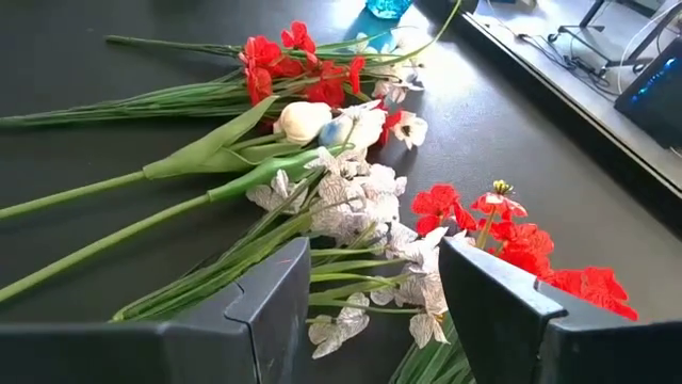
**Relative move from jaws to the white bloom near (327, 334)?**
Left: 2.1 cm, down: 7.3 cm, forward: 4.3 cm.

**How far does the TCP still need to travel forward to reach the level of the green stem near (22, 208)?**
Approximately 7.1 cm.

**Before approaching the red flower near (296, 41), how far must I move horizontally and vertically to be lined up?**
Left: 5.4 cm, up: 7.3 cm.

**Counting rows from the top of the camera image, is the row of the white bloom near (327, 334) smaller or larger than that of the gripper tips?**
Larger.

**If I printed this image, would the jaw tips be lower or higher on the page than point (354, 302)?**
Higher.

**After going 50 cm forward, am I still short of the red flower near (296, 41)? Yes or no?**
No.

